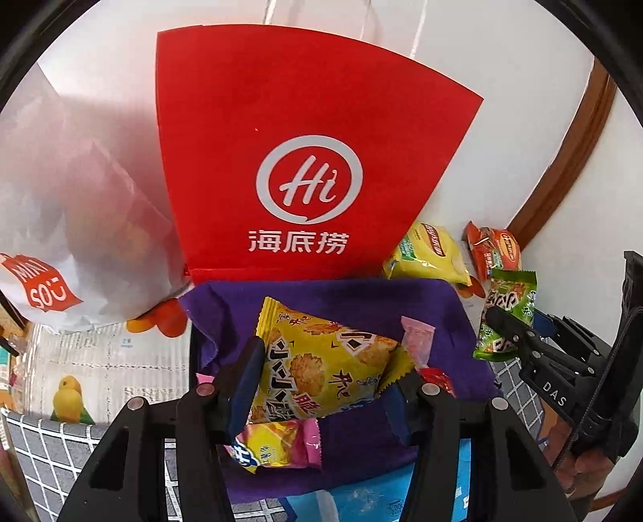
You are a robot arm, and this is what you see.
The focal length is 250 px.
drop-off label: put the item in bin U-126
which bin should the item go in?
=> bin U-126
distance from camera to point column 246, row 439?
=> about 13.0 centimeters
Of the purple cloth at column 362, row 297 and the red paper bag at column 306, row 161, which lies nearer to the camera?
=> the red paper bag
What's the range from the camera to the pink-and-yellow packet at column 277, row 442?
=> about 13.4 centimeters
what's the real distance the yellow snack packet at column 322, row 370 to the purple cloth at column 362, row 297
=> about 21.0 centimeters
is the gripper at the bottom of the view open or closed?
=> open
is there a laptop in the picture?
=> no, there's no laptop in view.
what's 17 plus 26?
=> 43
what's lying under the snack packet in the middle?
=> a purple cloth
